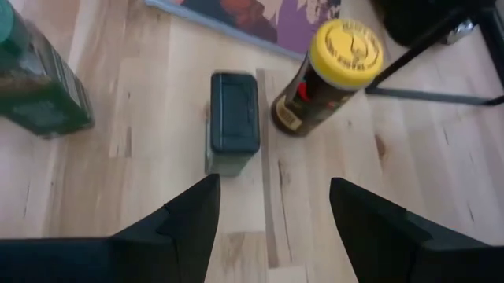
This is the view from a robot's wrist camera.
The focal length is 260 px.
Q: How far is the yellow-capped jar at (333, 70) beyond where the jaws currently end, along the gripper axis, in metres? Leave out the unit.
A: 0.068
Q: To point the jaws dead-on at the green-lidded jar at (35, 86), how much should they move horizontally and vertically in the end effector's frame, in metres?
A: 0.141 left / 0.034 up
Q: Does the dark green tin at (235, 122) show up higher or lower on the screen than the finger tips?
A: higher
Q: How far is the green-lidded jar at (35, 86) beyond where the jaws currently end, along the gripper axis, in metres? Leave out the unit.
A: 0.057
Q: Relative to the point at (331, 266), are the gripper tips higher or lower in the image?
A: higher
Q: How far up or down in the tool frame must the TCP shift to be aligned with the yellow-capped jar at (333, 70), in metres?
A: 0.043 up
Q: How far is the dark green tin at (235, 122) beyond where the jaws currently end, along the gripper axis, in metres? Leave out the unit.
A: 0.061
